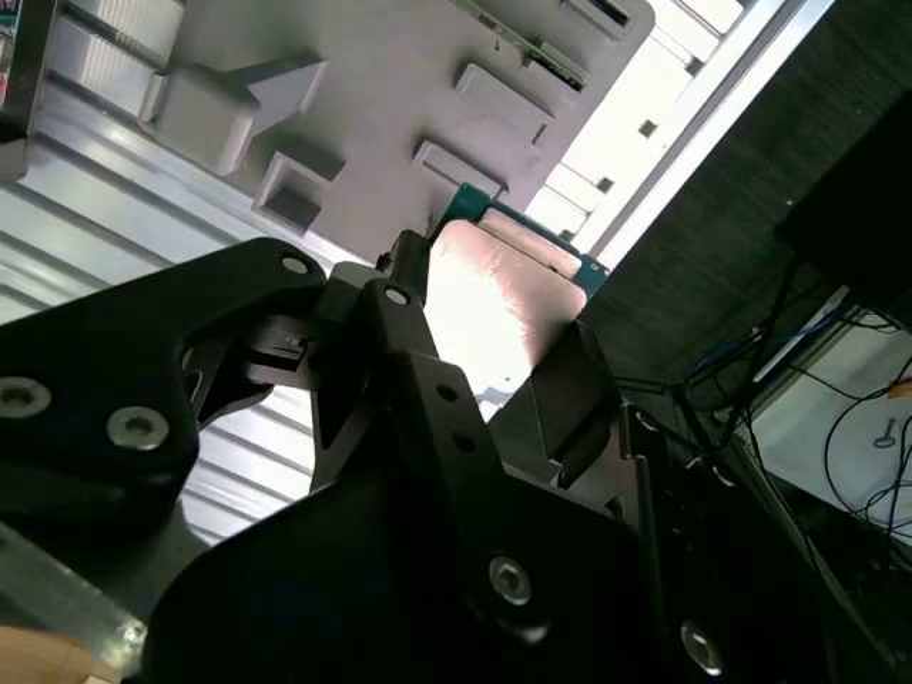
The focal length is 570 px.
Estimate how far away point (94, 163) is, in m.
0.347
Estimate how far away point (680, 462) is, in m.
0.111
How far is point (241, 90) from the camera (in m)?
0.199
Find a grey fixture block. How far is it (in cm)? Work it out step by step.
Location: (479, 89)
Endpoints: (460, 76), (540, 131)
Size in the image = √((540 − 460)² + (131 − 76)²) = 97 px
Real size ≈ 5.3 cm
Depth = focal length × real size / size in the image = 570 × 5.3 / 97 = 31.1 cm
